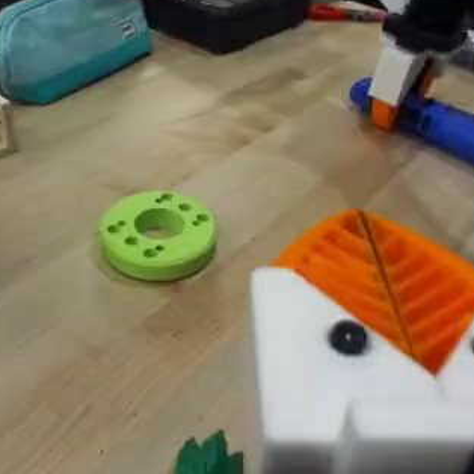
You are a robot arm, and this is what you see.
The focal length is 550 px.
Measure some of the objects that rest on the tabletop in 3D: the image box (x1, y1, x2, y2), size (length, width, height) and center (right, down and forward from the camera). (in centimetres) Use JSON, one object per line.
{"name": "green plastic ring", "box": [98, 192, 216, 281], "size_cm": [8.6, 8.5, 2.2], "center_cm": [-6.0, 0.0, 41.9]}

